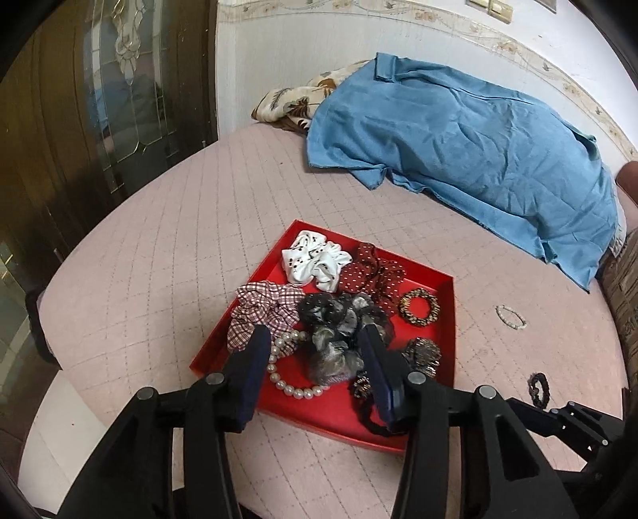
The scene depth at the checked scrunchie at (265,315) is 22.3 cm.
The range from the camera to the grey gauze scrunchie at (337,339) is 21.1 cm.
The pink quilted bed at (160,248) and the blue cloth at (459,140) are 65.7 cm apart.
Judging by eye, the white spotted scrunchie at (315,262) is 27.0 cm from the camera.
The scene depth at the red tray at (331,415) is 19.6 cm.
